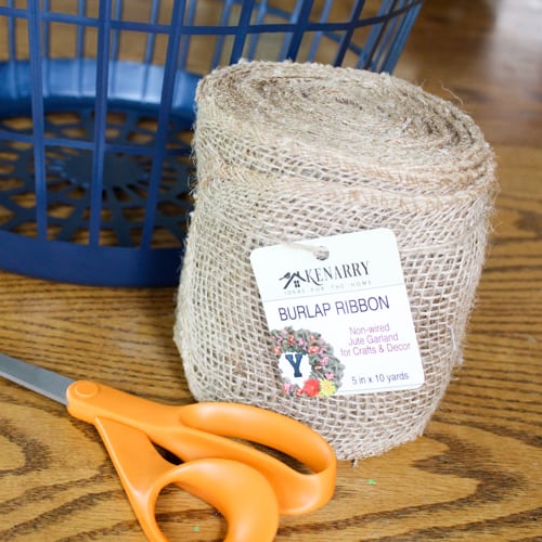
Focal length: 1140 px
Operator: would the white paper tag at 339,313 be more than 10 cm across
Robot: no
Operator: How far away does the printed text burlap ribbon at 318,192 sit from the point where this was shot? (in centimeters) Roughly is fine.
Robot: Looks like 44 cm.
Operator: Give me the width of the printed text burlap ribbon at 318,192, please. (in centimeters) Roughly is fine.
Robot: 12 cm
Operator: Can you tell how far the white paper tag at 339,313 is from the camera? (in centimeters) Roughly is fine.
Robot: Somewhere near 46 cm.
